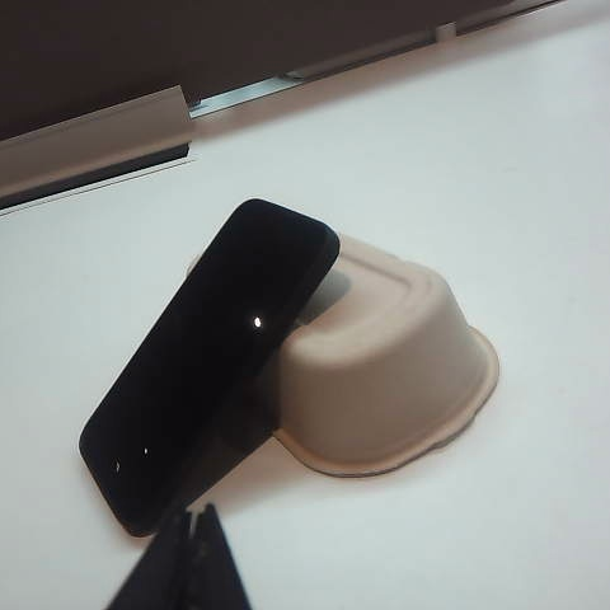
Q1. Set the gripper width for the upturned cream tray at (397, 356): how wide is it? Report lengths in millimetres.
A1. 85 mm.

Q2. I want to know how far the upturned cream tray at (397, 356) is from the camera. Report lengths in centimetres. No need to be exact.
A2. 24 cm.

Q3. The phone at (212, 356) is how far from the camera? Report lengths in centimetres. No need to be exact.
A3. 26 cm.

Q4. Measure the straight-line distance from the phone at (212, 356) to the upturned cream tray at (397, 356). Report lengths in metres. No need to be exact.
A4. 0.08 m.

